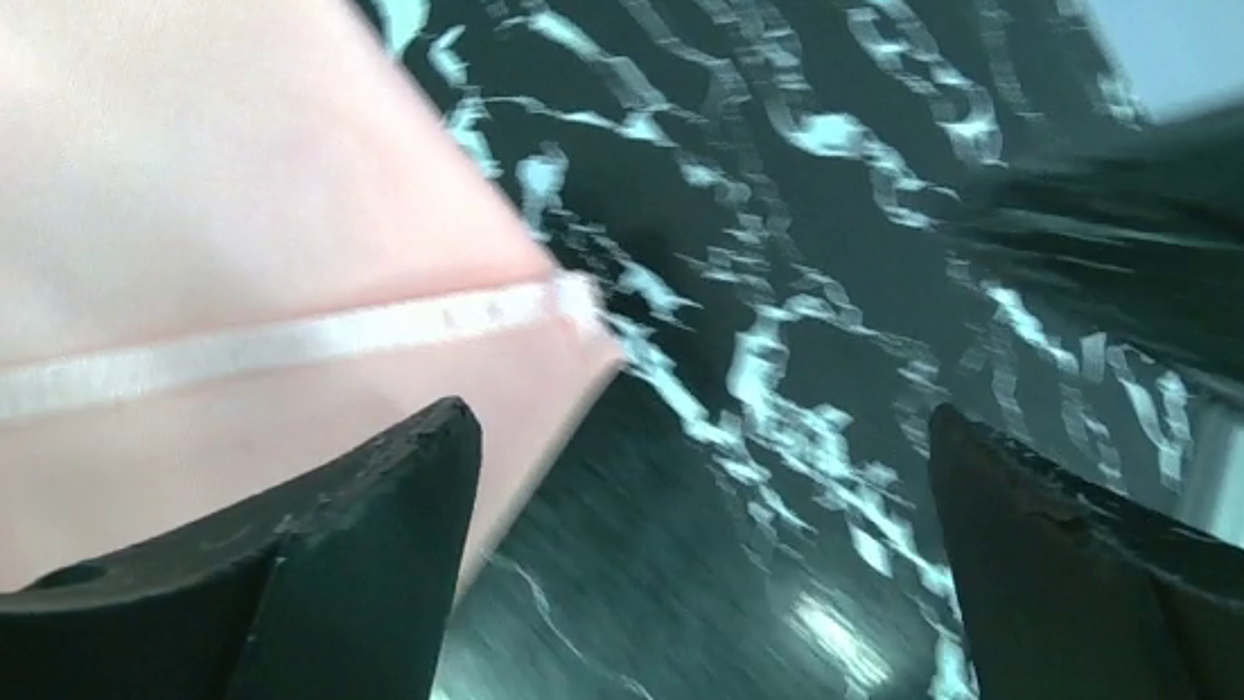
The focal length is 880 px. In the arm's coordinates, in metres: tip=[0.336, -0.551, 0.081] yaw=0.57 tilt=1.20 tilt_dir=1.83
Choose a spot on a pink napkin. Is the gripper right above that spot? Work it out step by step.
Pink napkin: pixel (253, 258)
Where the gripper would land: (551, 445)
Offset right in the picture ≈ -0.063 m
Offset up in the picture ≈ 0.030 m
Picture right, in the arm's axes = (cos(yaw), sin(yaw)) = (cos(0.57), sin(0.57)) = (0.842, 0.540)
Picture up, in the arm's axes = (-sin(yaw), cos(yaw)) = (-0.540, 0.842)
Move = offset right * picture right + offset up * picture up = -0.063 * (0.842, 0.540) + 0.030 * (-0.540, 0.842) = (-0.069, -0.009) m
New position = tip + move = (0.336, -0.551) + (-0.069, -0.009) = (0.267, -0.560) m
Length of the move = sqrt((-0.069)^2 + (-0.009)^2) = 0.070 m
Lined up (within 0.02 m)? 0.070 >= 0.02, so no
